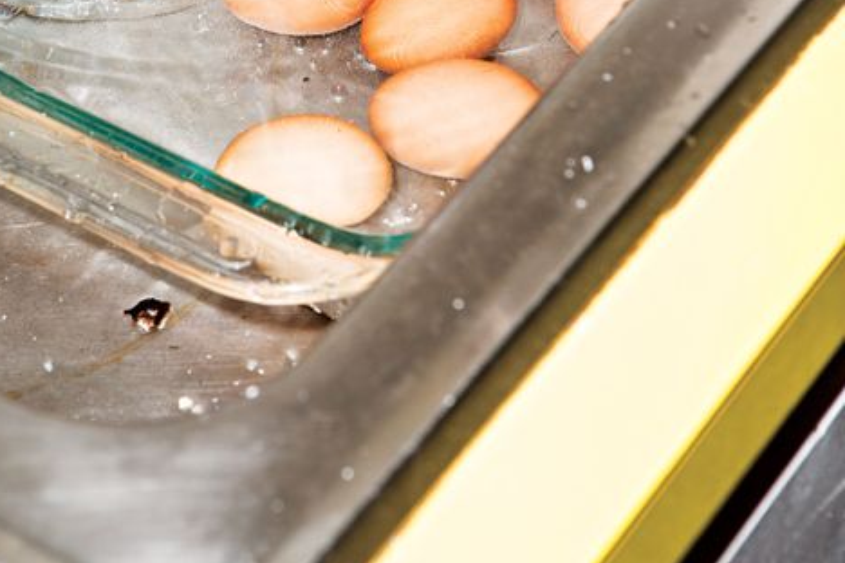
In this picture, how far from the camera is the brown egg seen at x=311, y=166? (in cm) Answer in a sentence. Along the camera's viewing axis, the brown egg seen at x=311, y=166 is 85.3 cm out.
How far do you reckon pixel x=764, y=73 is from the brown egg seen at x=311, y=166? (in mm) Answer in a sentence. Taking depth into account, pixel x=764, y=73 and the brown egg seen at x=311, y=166 are 169 mm apart.
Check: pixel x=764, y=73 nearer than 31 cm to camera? No.
